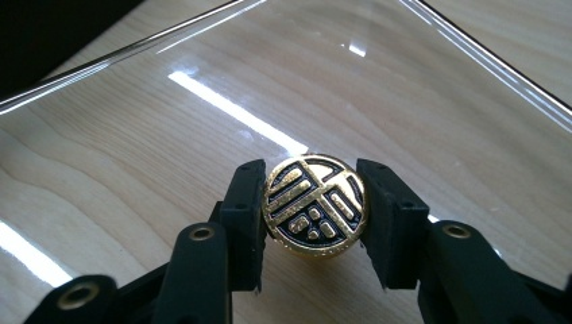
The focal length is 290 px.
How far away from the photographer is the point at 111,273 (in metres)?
0.119

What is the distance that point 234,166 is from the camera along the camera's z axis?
14.1 centimetres

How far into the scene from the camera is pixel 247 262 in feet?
0.236

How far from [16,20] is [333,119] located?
164 millimetres

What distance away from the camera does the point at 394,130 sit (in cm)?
15.2

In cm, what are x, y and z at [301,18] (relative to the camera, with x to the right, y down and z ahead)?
(1.0, -9.4, 19.1)

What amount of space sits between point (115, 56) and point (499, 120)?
0.221m

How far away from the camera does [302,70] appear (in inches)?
6.68

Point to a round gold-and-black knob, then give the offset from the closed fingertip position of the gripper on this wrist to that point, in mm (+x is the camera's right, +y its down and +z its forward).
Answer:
(315,205), offset (0, 6, -28)

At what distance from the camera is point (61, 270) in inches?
4.69

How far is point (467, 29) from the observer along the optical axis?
0.188 m

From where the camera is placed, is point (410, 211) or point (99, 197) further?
point (99, 197)

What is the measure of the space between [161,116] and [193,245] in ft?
0.362

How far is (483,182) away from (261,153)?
0.108m

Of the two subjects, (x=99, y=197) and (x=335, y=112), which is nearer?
(x=99, y=197)

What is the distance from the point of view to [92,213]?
0.130 meters

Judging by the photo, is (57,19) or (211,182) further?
(57,19)

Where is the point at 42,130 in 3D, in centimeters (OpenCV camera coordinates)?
(-12.5, -1.6, 14.9)
